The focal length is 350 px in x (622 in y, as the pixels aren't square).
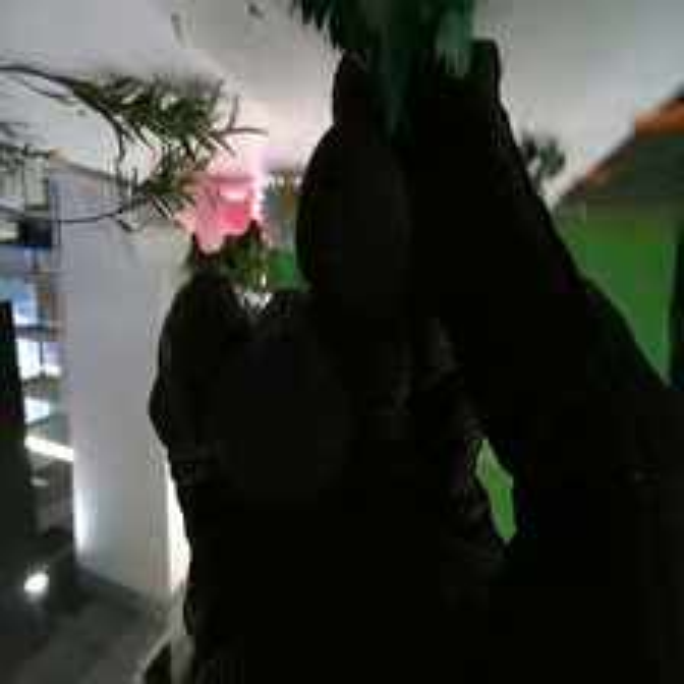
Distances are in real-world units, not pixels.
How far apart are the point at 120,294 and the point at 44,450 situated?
2188mm

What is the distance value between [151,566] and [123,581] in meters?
0.324

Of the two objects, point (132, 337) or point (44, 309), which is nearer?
point (132, 337)

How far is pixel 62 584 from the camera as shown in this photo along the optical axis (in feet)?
10.628

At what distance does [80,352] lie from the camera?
2.990m

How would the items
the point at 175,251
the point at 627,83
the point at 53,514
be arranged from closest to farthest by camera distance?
the point at 627,83, the point at 175,251, the point at 53,514

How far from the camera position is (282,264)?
1.526m

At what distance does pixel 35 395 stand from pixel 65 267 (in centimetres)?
165.1

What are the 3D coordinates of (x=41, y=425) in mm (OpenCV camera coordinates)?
(-3505, 559, 3937)

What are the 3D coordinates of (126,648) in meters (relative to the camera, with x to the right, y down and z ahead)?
(-1.774, 1.411, 2.771)

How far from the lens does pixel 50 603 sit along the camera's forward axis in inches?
122.35

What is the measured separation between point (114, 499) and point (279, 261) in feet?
8.182

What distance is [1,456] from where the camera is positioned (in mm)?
744

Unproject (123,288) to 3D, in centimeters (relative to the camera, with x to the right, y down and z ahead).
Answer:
(-184.0, -23.9, 284.1)

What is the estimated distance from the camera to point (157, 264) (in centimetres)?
276.4

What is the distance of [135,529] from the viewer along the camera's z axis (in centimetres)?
297.8

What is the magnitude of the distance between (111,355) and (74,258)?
572 millimetres

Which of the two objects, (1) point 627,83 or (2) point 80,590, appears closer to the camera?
(1) point 627,83

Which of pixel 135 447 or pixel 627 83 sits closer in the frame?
pixel 627 83

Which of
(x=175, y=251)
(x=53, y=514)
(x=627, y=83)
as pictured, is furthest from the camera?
(x=53, y=514)

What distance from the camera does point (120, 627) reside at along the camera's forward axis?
2.910m

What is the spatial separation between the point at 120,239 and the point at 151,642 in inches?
74.01

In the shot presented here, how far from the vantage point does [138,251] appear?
278.5 cm
